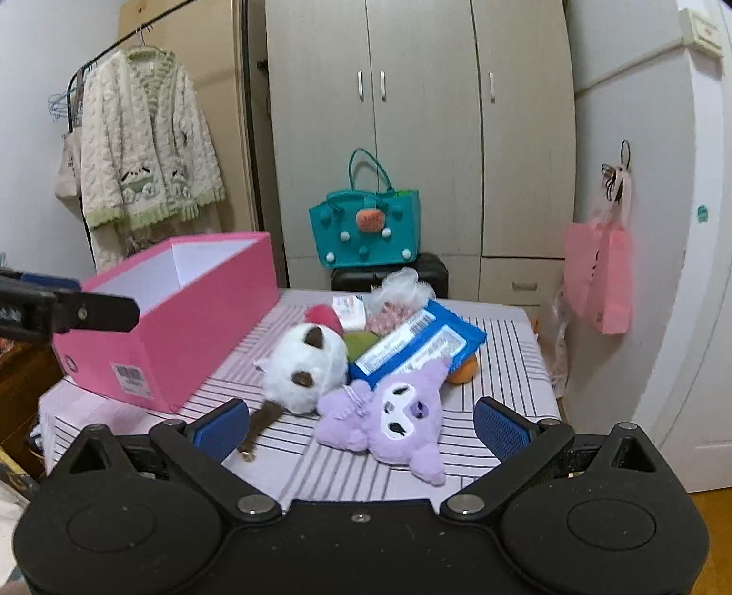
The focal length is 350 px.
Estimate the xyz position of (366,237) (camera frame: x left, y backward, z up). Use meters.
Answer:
(-0.002, -1.031, 0.176)

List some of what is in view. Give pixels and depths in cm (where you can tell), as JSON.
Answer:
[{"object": "purple plush", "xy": [394, 416], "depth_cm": 25.5}, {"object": "red plush", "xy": [325, 318]}, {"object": "white plush", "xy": [304, 368], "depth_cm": 28.9}, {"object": "blue packet", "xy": [413, 344], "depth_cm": 34.0}, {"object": "worktop", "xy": [508, 363], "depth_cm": 37.3}, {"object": "pink box", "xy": [175, 325], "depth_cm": 31.4}]

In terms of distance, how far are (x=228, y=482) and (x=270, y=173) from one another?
4.887ft

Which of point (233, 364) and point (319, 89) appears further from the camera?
point (319, 89)

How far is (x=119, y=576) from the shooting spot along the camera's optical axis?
0.029 m

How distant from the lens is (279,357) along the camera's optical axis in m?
0.298

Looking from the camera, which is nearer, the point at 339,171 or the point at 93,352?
the point at 93,352

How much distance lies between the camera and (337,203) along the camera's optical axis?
3.276ft

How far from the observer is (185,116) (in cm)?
104.6

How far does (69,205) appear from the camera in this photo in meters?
1.157

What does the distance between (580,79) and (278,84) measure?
1065mm

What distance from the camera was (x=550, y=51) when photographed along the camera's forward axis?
0.876 m

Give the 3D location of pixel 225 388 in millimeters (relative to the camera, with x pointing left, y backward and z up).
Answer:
(149, -347, -95)

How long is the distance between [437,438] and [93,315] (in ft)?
0.785

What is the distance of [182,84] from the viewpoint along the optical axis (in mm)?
1001

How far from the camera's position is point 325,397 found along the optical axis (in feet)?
0.947

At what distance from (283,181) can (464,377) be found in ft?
3.408

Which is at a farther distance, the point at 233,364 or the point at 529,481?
the point at 233,364
